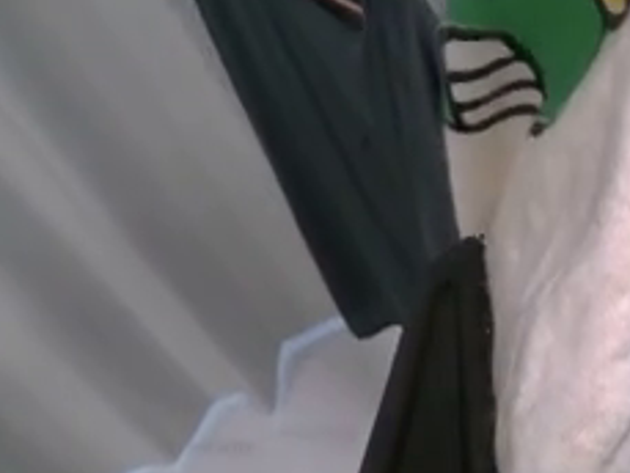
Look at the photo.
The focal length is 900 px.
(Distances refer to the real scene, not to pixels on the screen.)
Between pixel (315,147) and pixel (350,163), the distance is 3.1 cm.
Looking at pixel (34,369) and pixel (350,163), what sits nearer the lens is pixel (350,163).
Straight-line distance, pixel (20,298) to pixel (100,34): 39.3 cm.
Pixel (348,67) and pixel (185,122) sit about 65.7 cm from each other.
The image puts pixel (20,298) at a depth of 129.8 cm.
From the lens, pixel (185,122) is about 127.7 cm away.
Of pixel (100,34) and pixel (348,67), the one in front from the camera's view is pixel (348,67).
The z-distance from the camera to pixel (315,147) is 71.3 cm.
